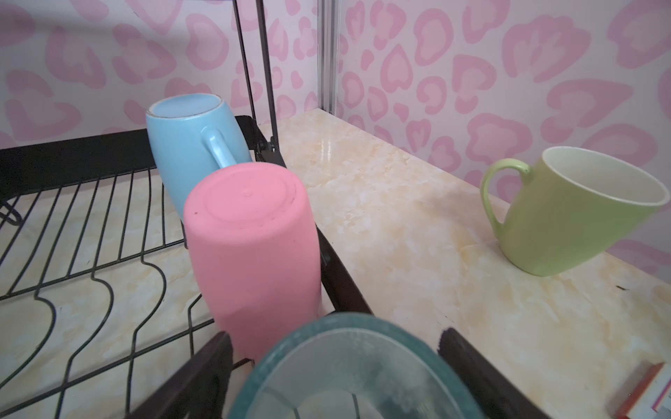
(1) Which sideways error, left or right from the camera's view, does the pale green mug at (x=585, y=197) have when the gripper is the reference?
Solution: Right.
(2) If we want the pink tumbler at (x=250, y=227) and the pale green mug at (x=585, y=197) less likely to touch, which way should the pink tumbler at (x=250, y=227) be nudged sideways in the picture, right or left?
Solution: Left.
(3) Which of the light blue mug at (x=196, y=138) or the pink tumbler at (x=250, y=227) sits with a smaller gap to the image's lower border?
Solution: The pink tumbler.
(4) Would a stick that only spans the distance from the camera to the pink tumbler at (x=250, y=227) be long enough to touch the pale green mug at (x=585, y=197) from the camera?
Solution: No.
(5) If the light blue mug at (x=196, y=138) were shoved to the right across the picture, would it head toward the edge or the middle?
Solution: The middle.
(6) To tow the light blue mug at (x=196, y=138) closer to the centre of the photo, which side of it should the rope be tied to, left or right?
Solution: Right.
